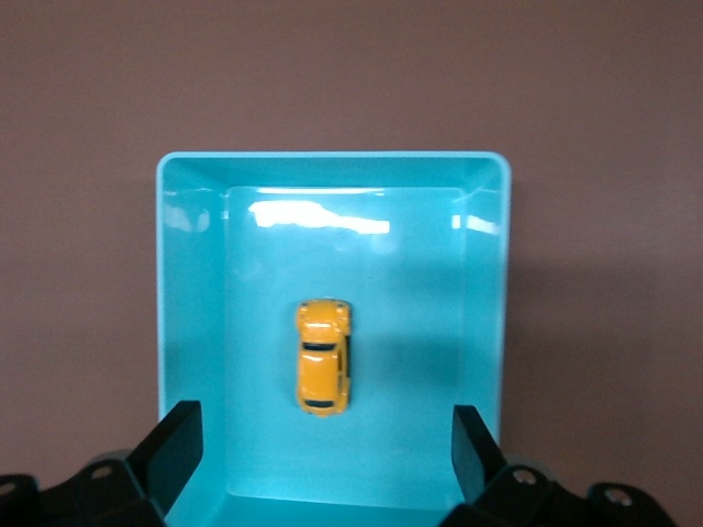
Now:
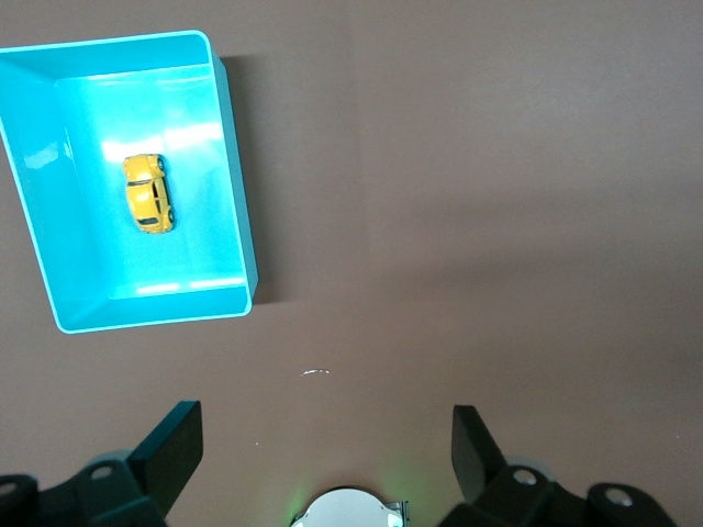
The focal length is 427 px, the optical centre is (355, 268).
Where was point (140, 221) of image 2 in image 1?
[309, 400]
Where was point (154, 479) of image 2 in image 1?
on the gripper
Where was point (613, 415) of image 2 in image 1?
out of view
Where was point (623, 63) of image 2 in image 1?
out of view
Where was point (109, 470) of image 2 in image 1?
on the gripper
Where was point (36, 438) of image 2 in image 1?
out of view
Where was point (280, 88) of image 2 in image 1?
[546, 227]
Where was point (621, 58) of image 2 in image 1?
out of view
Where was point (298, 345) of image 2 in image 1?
out of view
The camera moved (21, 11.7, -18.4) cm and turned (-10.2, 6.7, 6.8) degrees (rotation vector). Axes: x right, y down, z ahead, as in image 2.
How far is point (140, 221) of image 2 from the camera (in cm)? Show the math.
Match in image 1: (309, 400)
Lens distortion: small
Corrected for the turn = (309, 400) rotated by (10.2, -6.7, -6.8) degrees = (272, 329)
Shift in x = 272 - 140 = 132 px
Pixels from centre = 272 - 355 = -83 px
Depth = (focal length * move right - pixels from centre * move ahead) / shift = (427 * 21 - (-83) * (-18.4)) / 132 = (8967 - 1527.2) / 132 = 7439.8 / 132 = 56.4 cm
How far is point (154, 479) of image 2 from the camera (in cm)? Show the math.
Match in image 1: it moves with the camera, so can't triangulate
Depth by eye ≈ 11.6 cm
